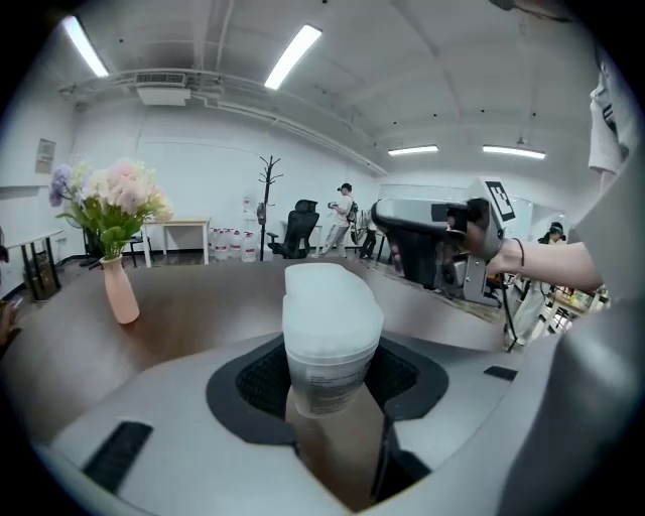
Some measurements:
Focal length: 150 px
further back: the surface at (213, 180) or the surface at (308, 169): the surface at (308, 169)
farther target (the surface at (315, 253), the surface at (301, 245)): the surface at (315, 253)
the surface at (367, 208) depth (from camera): 4.74 m
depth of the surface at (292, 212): 1.75 m
